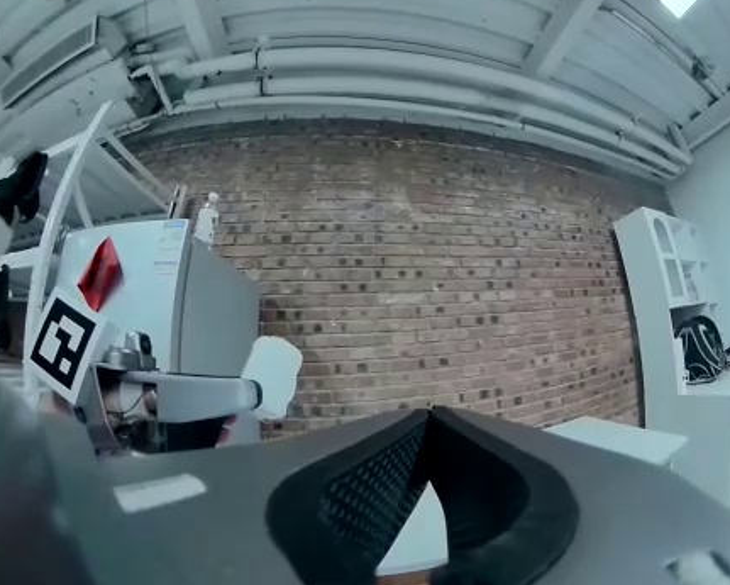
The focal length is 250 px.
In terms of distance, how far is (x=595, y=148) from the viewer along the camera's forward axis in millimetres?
1195

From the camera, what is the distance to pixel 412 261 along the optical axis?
3.852 feet

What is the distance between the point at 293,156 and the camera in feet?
4.324

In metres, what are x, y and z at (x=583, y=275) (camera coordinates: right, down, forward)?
(1.253, -0.093, 1.135)

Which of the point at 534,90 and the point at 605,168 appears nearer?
the point at 534,90

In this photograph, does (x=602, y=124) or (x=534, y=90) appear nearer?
(x=534, y=90)

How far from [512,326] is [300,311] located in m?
0.991

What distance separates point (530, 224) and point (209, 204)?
1.508 metres

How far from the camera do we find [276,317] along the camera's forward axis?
1.128 m

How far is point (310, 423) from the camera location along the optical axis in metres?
1.029

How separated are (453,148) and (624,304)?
1.477 metres

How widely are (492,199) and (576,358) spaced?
100.9 cm

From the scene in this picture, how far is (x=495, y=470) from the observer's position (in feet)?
0.205

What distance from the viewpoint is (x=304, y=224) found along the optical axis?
1.222m

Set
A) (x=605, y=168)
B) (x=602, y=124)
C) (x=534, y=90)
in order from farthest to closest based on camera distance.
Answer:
(x=605, y=168) → (x=602, y=124) → (x=534, y=90)

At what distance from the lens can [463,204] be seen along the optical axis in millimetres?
1240

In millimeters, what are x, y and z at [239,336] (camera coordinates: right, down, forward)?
(-435, 150, 874)

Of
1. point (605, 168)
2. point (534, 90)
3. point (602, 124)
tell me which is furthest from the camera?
point (605, 168)

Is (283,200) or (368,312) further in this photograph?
(283,200)

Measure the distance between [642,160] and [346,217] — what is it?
243.4 cm

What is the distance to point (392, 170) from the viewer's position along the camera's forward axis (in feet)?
4.230

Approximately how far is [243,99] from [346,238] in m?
0.997

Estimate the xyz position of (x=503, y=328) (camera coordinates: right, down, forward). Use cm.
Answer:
(65.6, 17.8, 109.4)
